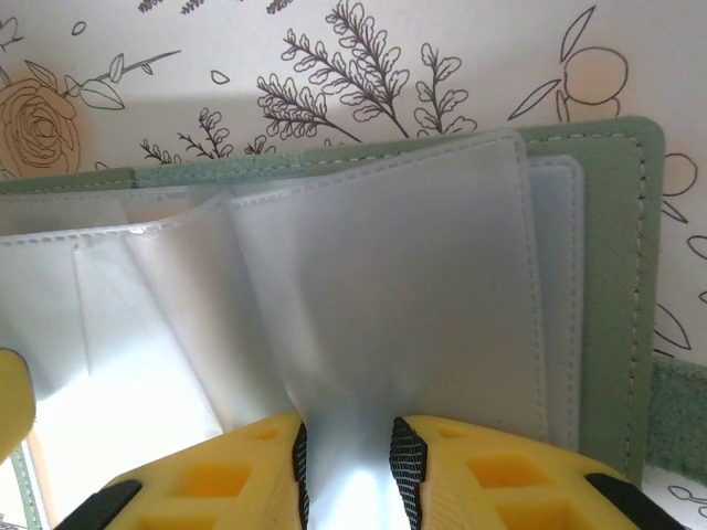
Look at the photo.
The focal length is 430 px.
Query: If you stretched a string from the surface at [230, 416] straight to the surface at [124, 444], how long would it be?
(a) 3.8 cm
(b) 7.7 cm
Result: (a)
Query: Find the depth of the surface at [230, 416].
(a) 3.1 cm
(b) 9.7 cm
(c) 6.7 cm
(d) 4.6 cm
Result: (b)
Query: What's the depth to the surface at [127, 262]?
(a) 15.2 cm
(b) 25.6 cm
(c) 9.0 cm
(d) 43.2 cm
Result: (c)
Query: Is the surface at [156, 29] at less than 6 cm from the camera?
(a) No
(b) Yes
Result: (a)
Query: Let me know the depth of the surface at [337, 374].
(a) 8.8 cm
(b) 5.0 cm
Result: (a)
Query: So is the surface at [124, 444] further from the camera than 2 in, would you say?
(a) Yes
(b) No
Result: (a)
